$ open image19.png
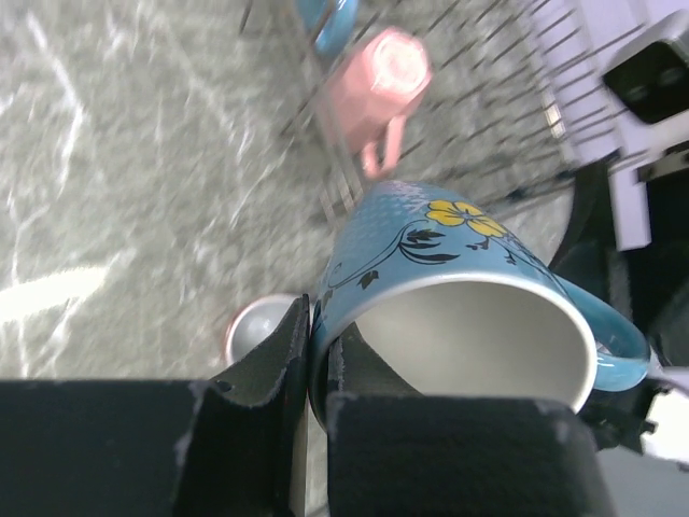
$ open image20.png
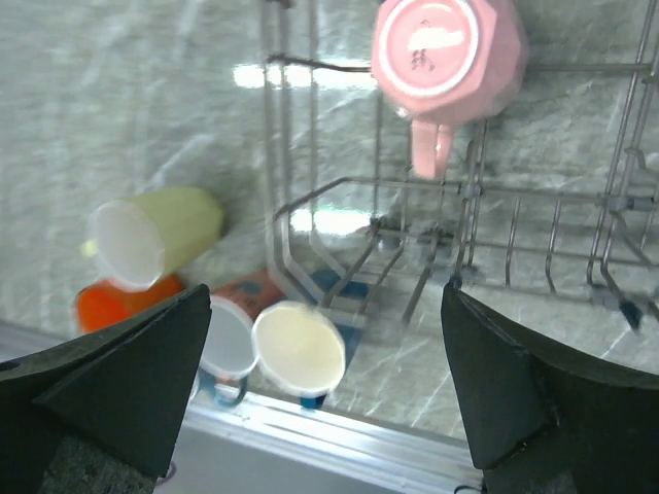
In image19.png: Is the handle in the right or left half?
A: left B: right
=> B: right
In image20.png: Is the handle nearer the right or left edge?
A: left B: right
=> B: right
